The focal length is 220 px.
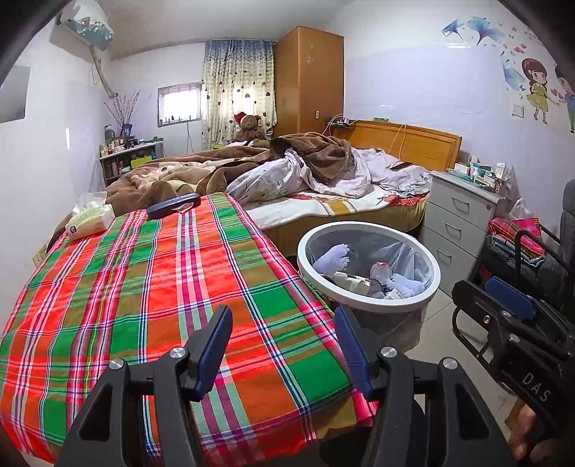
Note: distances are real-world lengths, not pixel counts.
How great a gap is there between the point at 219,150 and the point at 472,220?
67.89 inches

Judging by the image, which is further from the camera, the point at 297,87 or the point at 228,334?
the point at 297,87

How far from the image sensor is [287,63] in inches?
71.15

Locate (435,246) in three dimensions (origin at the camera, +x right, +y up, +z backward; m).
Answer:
(0.793, 0.029, -0.969)

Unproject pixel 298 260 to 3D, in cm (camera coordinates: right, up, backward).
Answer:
(2.0, -1.3, -32.6)

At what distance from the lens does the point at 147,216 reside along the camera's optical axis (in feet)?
1.608

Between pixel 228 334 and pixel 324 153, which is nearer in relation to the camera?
pixel 228 334

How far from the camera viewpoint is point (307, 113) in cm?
194.0

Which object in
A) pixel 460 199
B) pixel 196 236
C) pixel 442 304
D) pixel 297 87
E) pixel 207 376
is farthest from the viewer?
pixel 297 87

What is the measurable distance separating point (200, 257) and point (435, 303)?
1076mm

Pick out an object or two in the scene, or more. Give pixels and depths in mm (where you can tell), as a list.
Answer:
- round white-rimmed trash bin (366,305): 243 mm
- dark blue case (173,206): 493 mm
- tissue pack (89,219)
- plaid-covered table (143,287): 267 mm
- unmade bed (323,179): 1050 mm
- wardrobe (309,78): 1740 mm

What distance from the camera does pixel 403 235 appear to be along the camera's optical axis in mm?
393

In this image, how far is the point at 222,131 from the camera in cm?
238.4

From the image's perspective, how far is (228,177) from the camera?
2.539 ft

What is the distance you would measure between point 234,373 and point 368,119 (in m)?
2.247

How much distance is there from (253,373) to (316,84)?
8.142 feet

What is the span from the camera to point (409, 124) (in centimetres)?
132.2

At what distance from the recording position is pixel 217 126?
2.324 metres
